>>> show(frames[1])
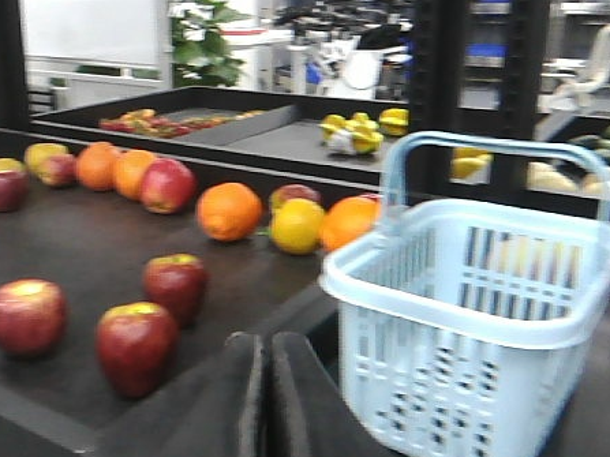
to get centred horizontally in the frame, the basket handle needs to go left.
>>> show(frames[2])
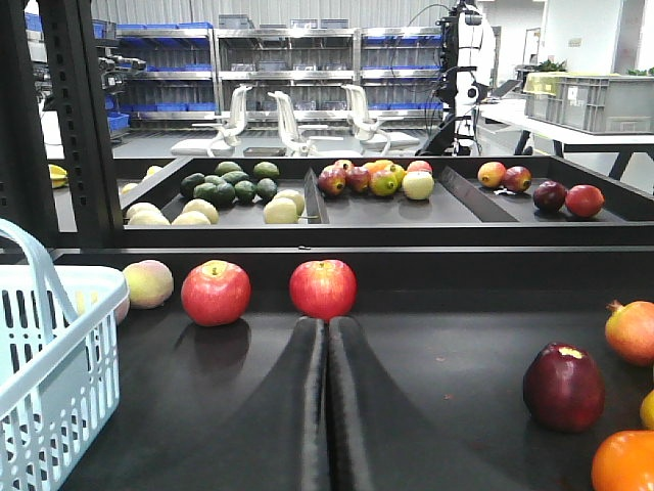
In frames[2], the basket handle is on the left.
